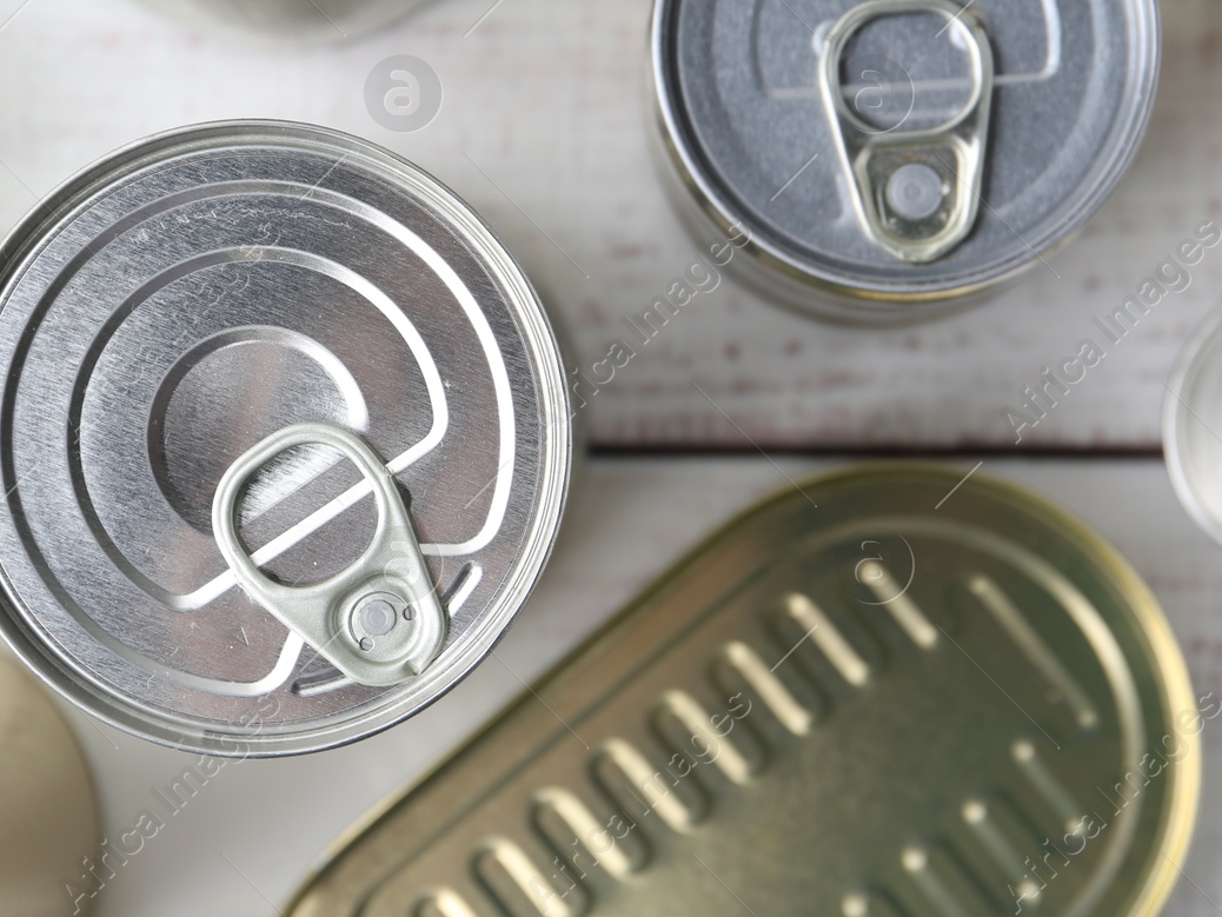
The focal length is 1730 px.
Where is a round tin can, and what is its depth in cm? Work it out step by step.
Pixel: (252, 437)
Edge pixels: (190, 132), (319, 748)
Size in the image = √((319 − 190)² + (748 − 132)²) = 629 px
Actual size ≈ 7.6 cm
Distance = focal length × actual size ÷ size in the image = 1730 × 7.6 ÷ 629 = 20.9 cm
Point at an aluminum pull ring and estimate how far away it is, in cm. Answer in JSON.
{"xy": [912, 160], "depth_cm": 21.9}
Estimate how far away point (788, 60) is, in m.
0.224
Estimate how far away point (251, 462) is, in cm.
20.5
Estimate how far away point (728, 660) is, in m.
0.250
